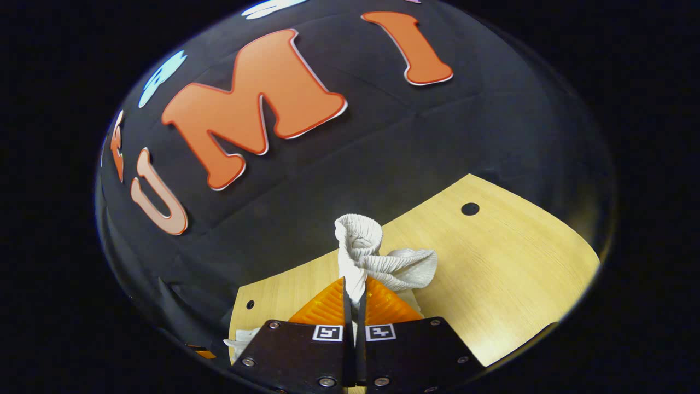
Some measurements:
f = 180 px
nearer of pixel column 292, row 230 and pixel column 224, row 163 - pixel column 224, row 163
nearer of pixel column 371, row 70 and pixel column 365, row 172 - pixel column 371, row 70
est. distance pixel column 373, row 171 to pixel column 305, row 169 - 20.4 centimeters
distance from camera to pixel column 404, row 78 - 36.5 centimeters
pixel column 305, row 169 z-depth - 48.1 centimeters
